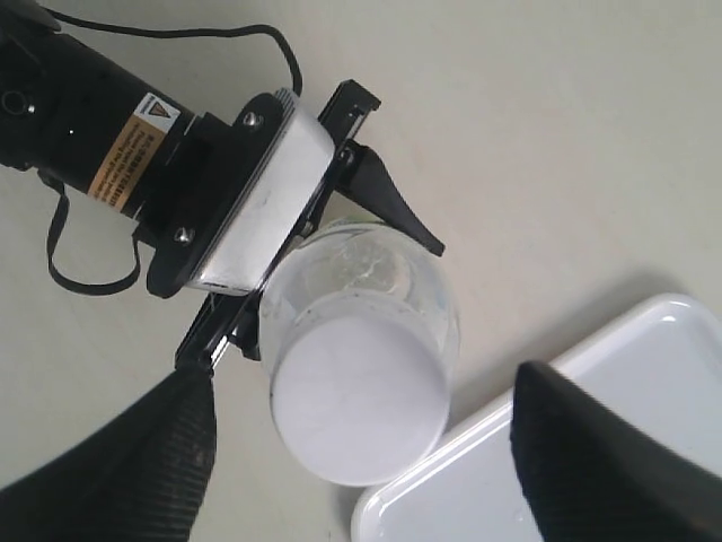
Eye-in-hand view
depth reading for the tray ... 33 centimeters.
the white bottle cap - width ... 4 centimeters.
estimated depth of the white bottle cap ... 11 centimeters.
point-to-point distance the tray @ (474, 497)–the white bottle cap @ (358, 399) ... 26 centimeters.
